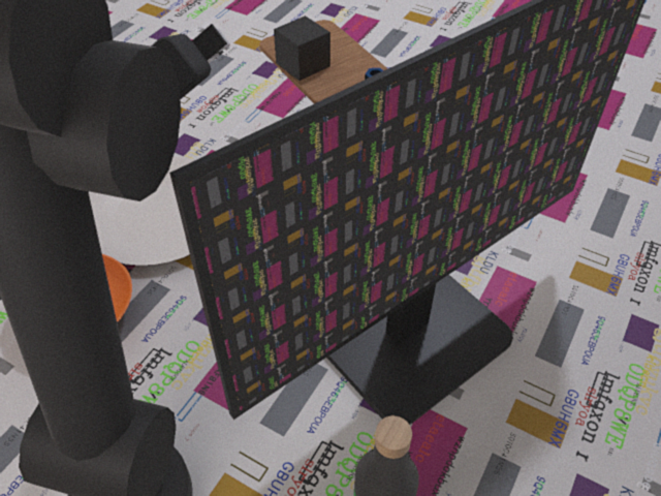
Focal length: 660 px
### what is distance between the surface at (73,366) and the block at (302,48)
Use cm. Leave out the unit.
53.1

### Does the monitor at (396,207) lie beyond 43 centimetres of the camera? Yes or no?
Yes

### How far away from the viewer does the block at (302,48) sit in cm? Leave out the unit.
87.4

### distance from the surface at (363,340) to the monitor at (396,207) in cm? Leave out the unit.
29.3

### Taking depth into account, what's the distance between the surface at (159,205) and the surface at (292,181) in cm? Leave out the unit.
59.1

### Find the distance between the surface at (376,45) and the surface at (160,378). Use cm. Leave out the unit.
82.5

